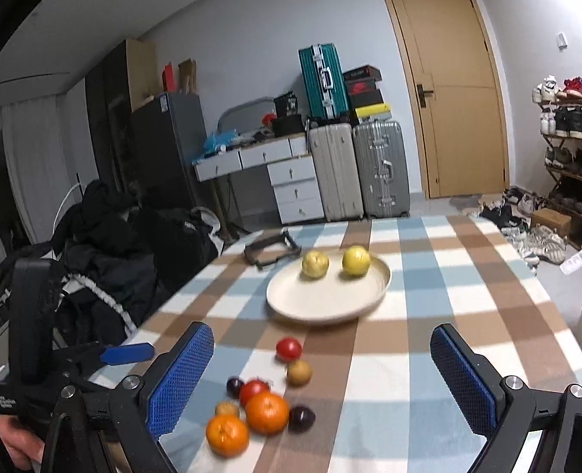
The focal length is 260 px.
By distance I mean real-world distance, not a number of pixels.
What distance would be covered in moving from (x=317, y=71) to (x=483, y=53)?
1.689 metres

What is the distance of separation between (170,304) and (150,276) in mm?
301

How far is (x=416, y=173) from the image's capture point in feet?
7.212

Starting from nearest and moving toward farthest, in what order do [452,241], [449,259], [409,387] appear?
[409,387] → [449,259] → [452,241]

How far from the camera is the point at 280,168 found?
1.972 meters

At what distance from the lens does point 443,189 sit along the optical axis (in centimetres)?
217.9

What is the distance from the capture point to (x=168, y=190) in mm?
2236

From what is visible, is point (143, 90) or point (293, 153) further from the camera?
point (143, 90)

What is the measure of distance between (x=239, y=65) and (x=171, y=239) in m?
2.110

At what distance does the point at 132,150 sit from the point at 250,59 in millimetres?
1520

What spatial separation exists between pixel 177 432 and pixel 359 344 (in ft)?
0.807

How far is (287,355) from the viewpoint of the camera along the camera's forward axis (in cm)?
28.6

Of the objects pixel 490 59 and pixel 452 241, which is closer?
pixel 452 241

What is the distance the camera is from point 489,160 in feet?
6.356

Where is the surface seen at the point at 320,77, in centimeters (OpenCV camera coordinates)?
(18.3, -116.9, 167.3)

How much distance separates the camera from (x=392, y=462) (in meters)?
0.144

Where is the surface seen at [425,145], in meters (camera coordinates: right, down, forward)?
(1.194, -0.852, 2.081)

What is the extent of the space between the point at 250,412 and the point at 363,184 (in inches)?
72.12

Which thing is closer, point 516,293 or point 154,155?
point 516,293

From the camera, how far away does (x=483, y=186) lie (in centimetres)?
204.5

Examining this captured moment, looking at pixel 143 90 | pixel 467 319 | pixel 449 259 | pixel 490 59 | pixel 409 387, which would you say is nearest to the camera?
pixel 409 387

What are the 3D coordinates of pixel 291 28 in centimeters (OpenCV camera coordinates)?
(-6.7, -198.2, 192.8)

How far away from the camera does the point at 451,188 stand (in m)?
2.154
